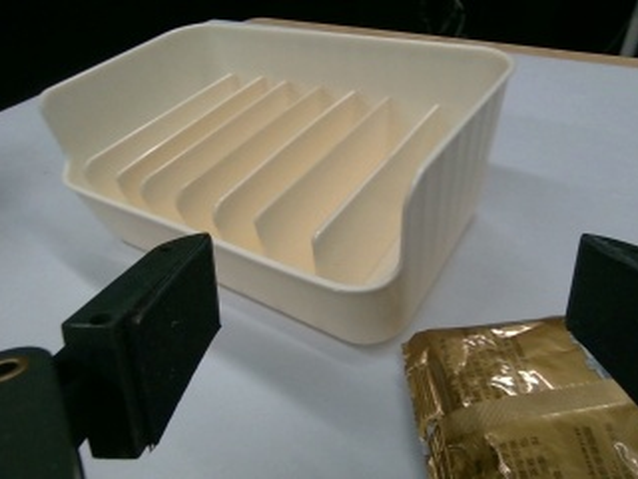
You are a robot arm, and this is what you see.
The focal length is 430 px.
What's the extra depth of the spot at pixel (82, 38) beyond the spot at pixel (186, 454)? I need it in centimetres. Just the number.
92.1
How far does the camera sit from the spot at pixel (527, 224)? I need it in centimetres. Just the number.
24.3
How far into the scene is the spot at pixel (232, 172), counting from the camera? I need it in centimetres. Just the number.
23.4
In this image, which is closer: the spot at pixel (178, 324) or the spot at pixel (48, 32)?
spot at pixel (178, 324)
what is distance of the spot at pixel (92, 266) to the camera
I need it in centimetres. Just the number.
28.0
